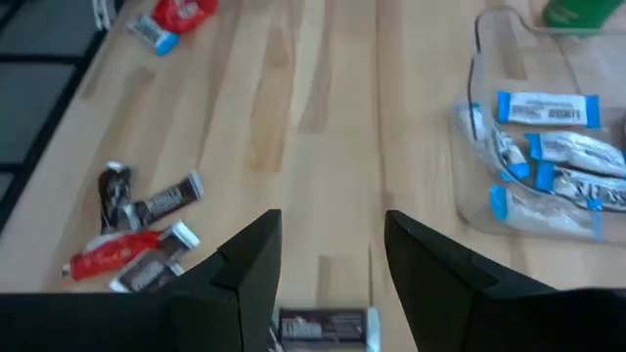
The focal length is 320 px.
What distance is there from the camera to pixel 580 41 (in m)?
0.365

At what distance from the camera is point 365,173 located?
1.024 feet

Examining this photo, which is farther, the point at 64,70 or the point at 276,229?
the point at 64,70

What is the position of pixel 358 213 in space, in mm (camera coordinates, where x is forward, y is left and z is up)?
(294, -43, -36)

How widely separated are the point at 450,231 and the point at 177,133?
297mm

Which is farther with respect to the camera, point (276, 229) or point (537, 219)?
point (537, 219)

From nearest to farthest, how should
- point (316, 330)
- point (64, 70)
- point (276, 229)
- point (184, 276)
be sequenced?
point (184, 276), point (276, 229), point (316, 330), point (64, 70)

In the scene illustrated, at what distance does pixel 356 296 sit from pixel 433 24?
1.120ft

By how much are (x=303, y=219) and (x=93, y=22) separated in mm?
436

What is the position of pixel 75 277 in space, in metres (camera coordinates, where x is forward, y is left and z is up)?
(0.270, 0.202, -0.088)

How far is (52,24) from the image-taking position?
71.30 inches

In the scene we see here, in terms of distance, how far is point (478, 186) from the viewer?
0.972ft

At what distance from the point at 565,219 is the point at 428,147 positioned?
0.419 feet

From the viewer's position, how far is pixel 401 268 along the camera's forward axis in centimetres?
9.3

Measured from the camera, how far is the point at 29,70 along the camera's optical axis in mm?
1646

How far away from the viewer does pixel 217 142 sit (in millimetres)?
343

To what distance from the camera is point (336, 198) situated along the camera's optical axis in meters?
0.303
